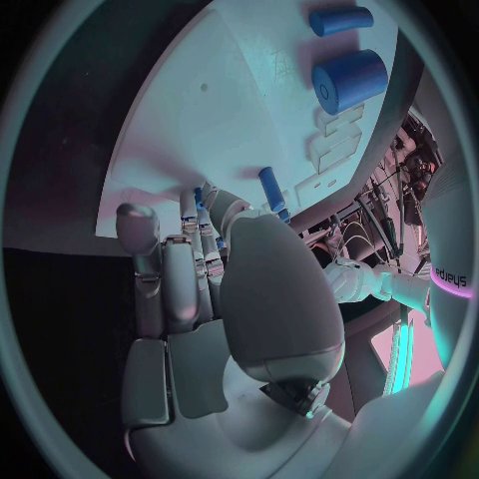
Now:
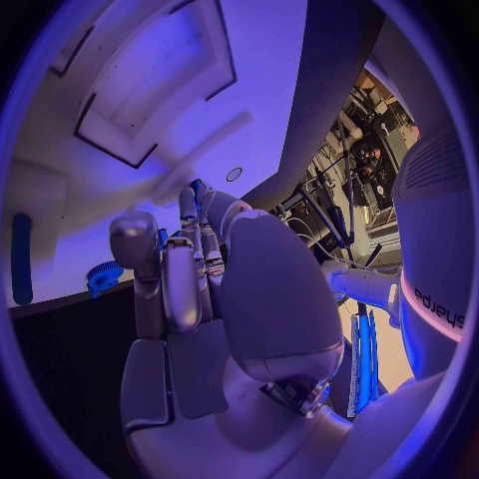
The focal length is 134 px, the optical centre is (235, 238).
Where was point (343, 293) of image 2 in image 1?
[390, 295]
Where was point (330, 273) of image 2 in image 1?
[381, 276]
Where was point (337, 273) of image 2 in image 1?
[387, 276]
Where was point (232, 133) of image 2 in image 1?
[339, 164]
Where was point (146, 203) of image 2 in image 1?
[293, 190]
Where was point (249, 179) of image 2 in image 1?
[334, 187]
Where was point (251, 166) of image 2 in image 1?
[338, 179]
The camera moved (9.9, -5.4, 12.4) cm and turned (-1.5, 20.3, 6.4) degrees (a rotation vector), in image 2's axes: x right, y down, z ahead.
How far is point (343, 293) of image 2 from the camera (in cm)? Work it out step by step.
Match in image 1: (390, 295)
Lens distortion: too large to triangulate
Estimated depth ≈ 37.7 cm
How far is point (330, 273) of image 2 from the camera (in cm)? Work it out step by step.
Match in image 1: (381, 276)
Lens distortion: too large to triangulate
Estimated depth ≈ 38.8 cm
